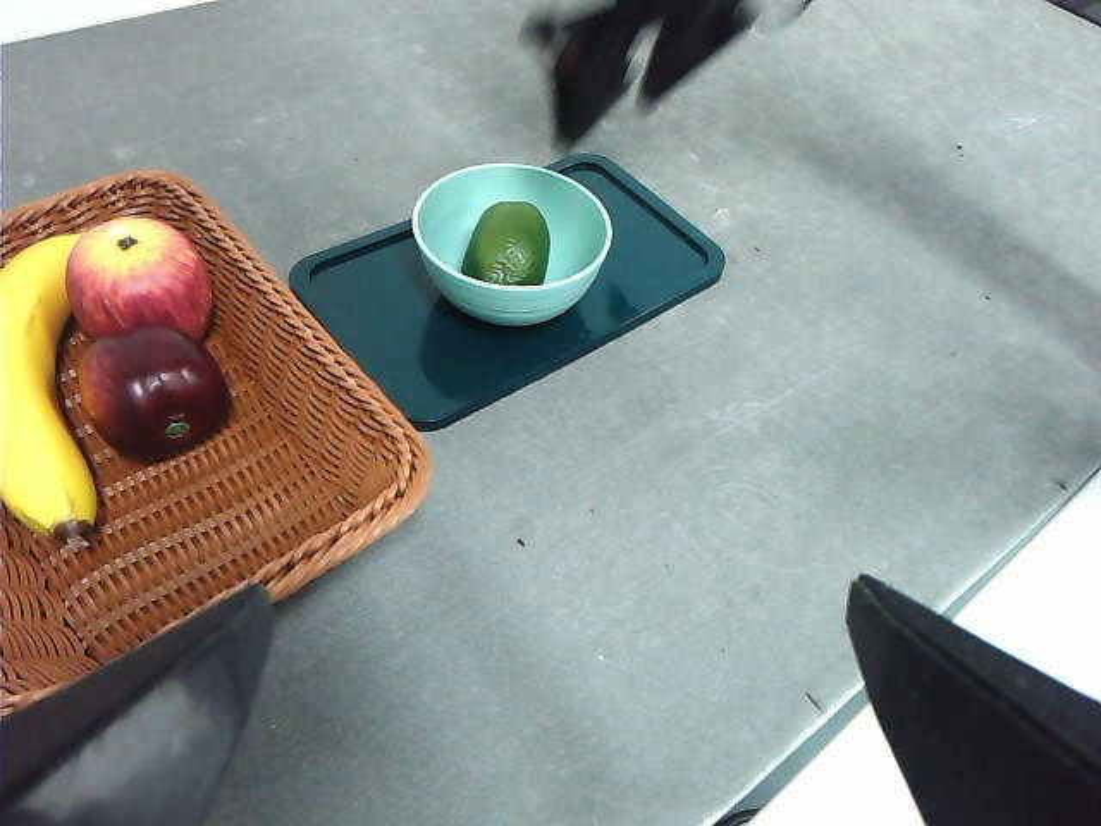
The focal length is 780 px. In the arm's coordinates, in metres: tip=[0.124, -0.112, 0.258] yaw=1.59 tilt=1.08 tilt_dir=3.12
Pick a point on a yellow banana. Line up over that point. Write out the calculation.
Yellow banana: at (35, 405)
Where the gripper would land: below the image
Error right in the image ≈ -0.239 m
Error up in the image ≈ 0.191 m
Image right, in the arm's axes = (cos(yaw), sin(yaw)) = (cos(1.59), sin(1.59)) = (-0.019, 1.000)
Image up, in the arm's axes = (-sin(yaw), cos(yaw)) = (-1.000, -0.019)
Move = error right × image right + error up × image up = -0.239 × (-0.019, 1.000) + 0.191 × (-1.000, -0.019) = (-0.186, -0.243) m
New position = tip + move = (0.124, -0.112) + (-0.186, -0.243) = (-0.062, -0.355) m
Distance to move = √((-0.186)² + (-0.243)²) = 0.306 m
Lined up before the move (within 0.02 m)? 0.306 ≥ 0.02, so no
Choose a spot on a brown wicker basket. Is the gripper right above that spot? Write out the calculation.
Brown wicker basket: at (327, 463)
Where the gripper would land: below the image
Error right in the image ≈ -0.108 m
Error up in the image ≈ 0.188 m
Image right, in the arm's axes = (cos(yaw), sin(yaw)) = (cos(1.59), sin(1.59)) = (-0.019, 1.000)
Image up, in the arm's axes = (-sin(yaw), cos(yaw)) = (-1.000, -0.019)
Move = error right × image right + error up × image up = -0.108 × (-0.019, 1.000) + 0.188 × (-1.000, -0.019) = (-0.186, -0.112) m
New position = tip + move = (0.124, -0.112) + (-0.186, -0.112) = (-0.062, -0.224) m
Distance to move = √((-0.186)² + (-0.112)²) = 0.217 m
Lined up (within 0.02 m)? 0.217 ≥ 0.02, so no
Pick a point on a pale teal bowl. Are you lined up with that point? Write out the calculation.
Pale teal bowl: at (573, 272)
Where the gripper would land: below the image
Error right in the image ≈ 0.019 m
Error up in the image ≈ 0.335 m
Image right, in the arm's axes = (cos(yaw), sin(yaw)) = (cos(1.59), sin(1.59)) = (-0.019, 1.000)
Image up, in the arm's axes = (-sin(yaw), cos(yaw)) = (-1.000, -0.019)
Move = error right × image right + error up × image up = 0.019 × (-0.019, 1.000) + 0.335 × (-1.000, -0.019) = (-0.335, 0.013) m
New position = tip + move = (0.124, -0.112) + (-0.335, 0.013) = (-0.211, -0.099) m
Distance to move = √((-0.335)² + 0.013²) = 0.335 m
Lined up (within 0.02 m)? 0.335 ≥ 0.02, so no
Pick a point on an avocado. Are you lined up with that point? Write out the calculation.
Avocado: at (508, 243)
Where the gripper would land: below the image
Error right in the image ≈ -0.023 m
Error up in the image ≈ 0.332 m
Image right, in the arm's axes = (cos(yaw), sin(yaw)) = (cos(1.59), sin(1.59)) = (-0.019, 1.000)
Image up, in the arm's axes = (-sin(yaw), cos(yaw)) = (-1.000, -0.019)
Move = error right × image right + error up × image up = -0.023 × (-0.019, 1.000) + 0.332 × (-1.000, -0.019) = (-0.332, -0.029) m
New position = tip + move = (0.124, -0.112) + (-0.332, -0.029) = (-0.208, -0.141) m
Distance to move = √((-0.332)² + (-0.029)²) = 0.333 m
Lined up (within 0.02 m)? 0.333 ≥ 0.02, so no
